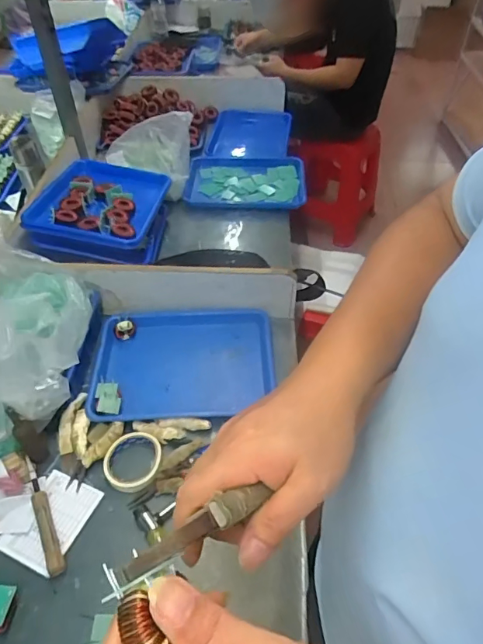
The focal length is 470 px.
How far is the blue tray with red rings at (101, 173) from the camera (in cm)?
106.6
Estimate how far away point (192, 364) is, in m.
0.871
